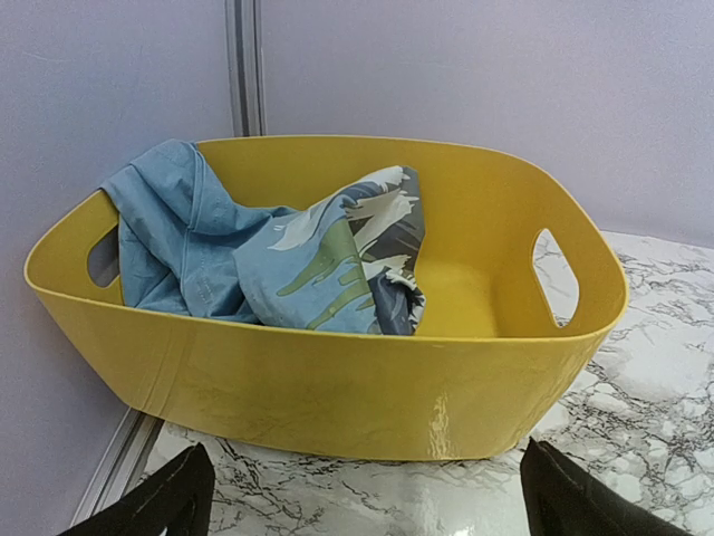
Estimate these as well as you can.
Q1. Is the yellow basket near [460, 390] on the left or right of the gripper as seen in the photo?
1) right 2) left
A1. 1) right

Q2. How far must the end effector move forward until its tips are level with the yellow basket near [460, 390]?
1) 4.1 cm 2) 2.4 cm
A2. 1) 4.1 cm

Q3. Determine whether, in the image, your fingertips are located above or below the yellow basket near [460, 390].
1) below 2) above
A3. 1) below

